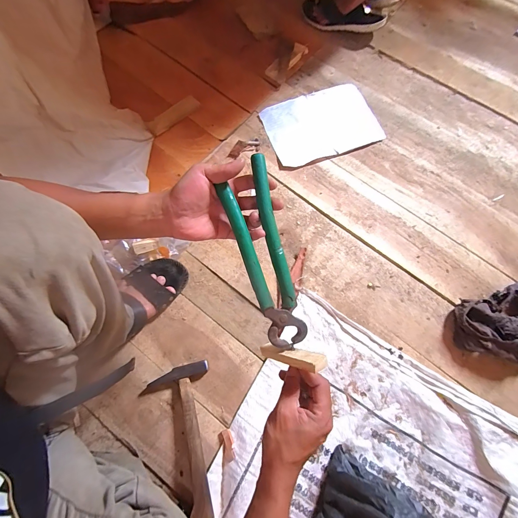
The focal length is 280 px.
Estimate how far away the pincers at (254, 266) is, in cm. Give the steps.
Edge pixels: (251, 156), (297, 343)
Real span ~ 24.8 cm
Span in the image = sqrt((297 - 251)**2 + (343 - 156)**2) = 193 px
Depth = focal length * real span / span in the image = 280 * 24.8 / 193 = 36.0 cm
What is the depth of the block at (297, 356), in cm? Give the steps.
Edge pixels: (261, 351), (327, 365)
Real span ~ 8.5 cm
Span in the image = sqrt((327 - 261)**2 + (365 - 351)**2) = 67 px
Depth = focal length * real span / span in the image = 280 * 8.5 / 67 = 35.5 cm
